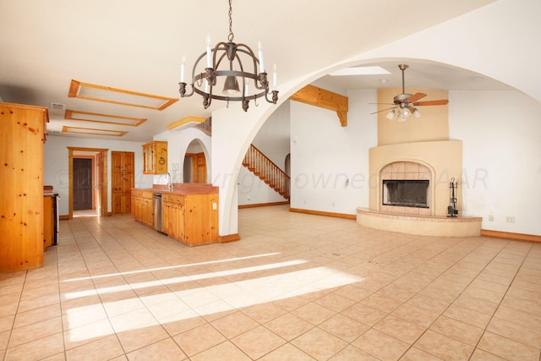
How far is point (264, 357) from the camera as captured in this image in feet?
6.34

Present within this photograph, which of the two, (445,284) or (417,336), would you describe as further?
(445,284)

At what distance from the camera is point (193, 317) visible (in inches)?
98.1

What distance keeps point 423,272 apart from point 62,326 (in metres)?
4.00

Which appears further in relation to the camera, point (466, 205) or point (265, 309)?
point (466, 205)

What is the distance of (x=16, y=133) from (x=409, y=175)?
7541 mm

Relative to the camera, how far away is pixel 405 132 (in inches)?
270

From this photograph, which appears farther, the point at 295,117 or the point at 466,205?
the point at 295,117

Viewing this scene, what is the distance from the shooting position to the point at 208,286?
3209 millimetres

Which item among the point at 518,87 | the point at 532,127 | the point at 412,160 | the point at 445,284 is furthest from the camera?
the point at 412,160

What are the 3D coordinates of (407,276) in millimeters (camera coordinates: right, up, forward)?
(1726, -1218, 3477)

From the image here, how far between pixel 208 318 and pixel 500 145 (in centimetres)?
637

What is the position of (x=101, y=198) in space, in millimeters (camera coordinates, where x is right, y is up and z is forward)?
(-5816, -609, 9438)

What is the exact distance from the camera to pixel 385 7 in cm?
226

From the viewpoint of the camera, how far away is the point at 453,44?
2.39 m

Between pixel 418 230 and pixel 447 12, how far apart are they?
187 inches

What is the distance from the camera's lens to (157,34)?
2.68 m

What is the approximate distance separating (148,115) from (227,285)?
4.57m

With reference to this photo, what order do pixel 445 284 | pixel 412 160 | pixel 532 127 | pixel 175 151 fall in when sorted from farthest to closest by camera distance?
pixel 175 151, pixel 412 160, pixel 532 127, pixel 445 284

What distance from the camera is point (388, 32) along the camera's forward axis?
2.65 metres

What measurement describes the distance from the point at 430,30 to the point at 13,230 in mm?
5524

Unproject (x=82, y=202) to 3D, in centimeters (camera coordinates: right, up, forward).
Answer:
(-753, -88, 1101)

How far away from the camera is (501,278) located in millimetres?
3408
